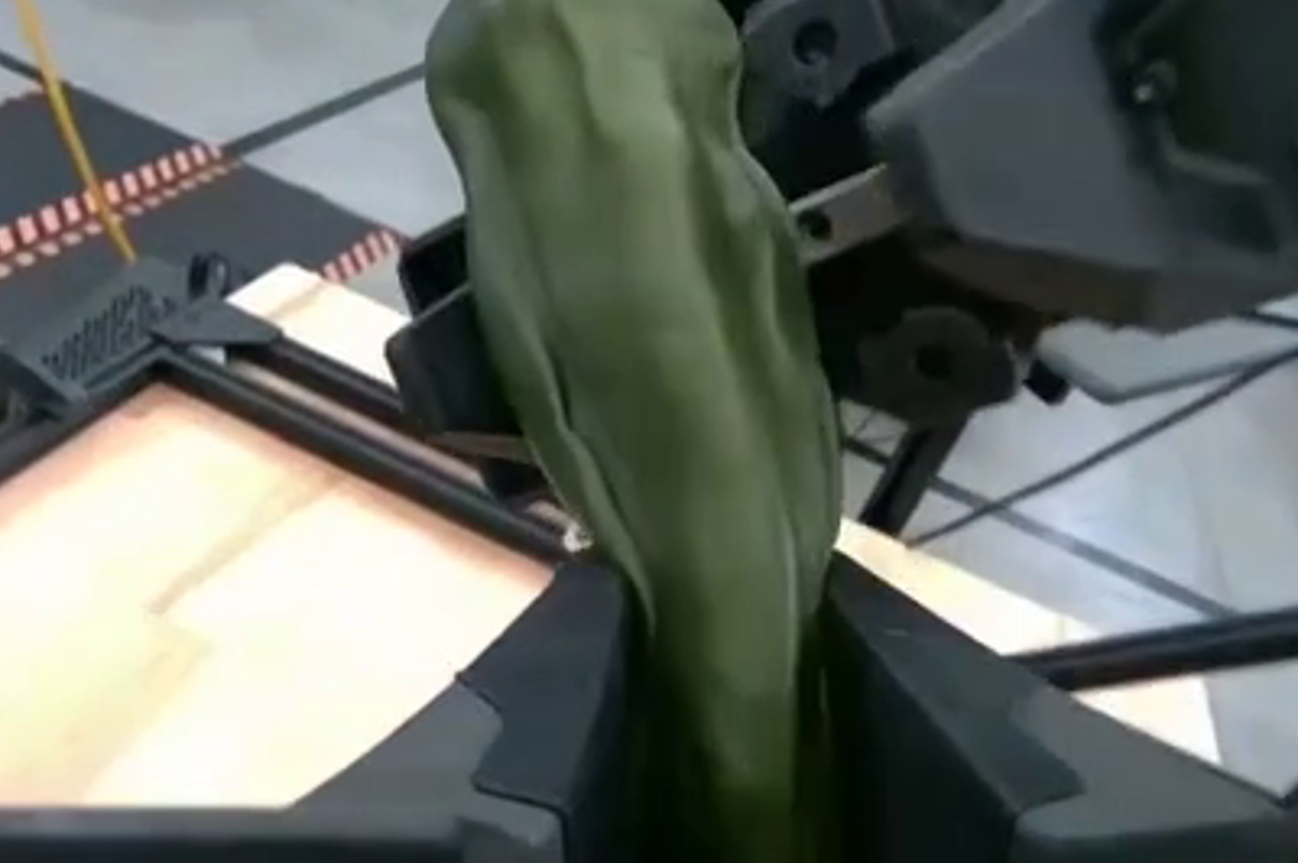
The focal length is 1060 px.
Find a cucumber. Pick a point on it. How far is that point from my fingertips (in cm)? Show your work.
Where the fingertips would meet: at (712, 613), depth: about 11.0 cm
Cucumber: at (657, 420), depth: about 9.5 cm
Forward = object depth - fingertip depth = 9.5 - 11.0 = -1.5 cm
Right of the fingertips: about -0.6 cm
Down from the fingertips: about -2.0 cm
Total distance = sqrt(forward^2 + right^2 + down^2) = sqrt((-1.5)^2 + (-0.6)^2 + (-2.0)^2) = 2.6 cm
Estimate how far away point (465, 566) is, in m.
0.62
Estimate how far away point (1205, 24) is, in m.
0.12
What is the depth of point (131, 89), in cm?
290.9
